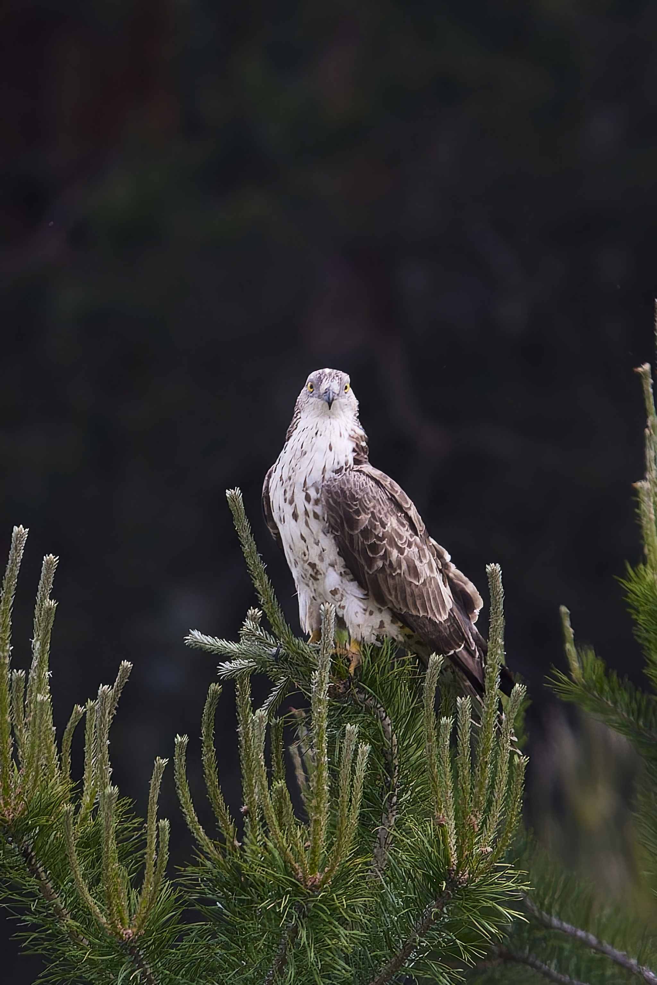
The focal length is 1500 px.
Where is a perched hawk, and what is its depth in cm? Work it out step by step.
Pixel: (363, 538)
Edge pixels: (292, 417), (478, 691)
Size in the image = sqrt((478 - 292)^2 + (691 - 417)^2) = 331 px
True size: about 41.0 cm
Distance from the camera = focal length * true size / size in the image = 1500 * 41.0 / 331 = 185.8 cm
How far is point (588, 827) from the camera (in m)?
2.130
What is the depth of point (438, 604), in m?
1.850
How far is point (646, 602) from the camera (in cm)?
152.2
